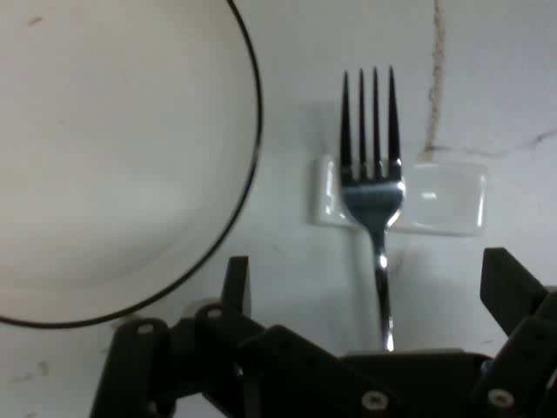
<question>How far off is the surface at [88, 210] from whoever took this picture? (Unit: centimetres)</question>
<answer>Roughly 25.3 cm from the viewpoint.</answer>
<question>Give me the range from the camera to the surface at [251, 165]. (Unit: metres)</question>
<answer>Its depth is about 0.238 m.</answer>
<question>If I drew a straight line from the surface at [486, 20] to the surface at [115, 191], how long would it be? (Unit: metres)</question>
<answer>The distance is about 0.195 m.</answer>
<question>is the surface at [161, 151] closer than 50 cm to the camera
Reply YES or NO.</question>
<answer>YES</answer>
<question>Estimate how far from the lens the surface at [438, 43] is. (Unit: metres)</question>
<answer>It's 0.253 m away.</answer>
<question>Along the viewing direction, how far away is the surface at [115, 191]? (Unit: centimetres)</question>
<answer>Close to 25.3 cm.</answer>
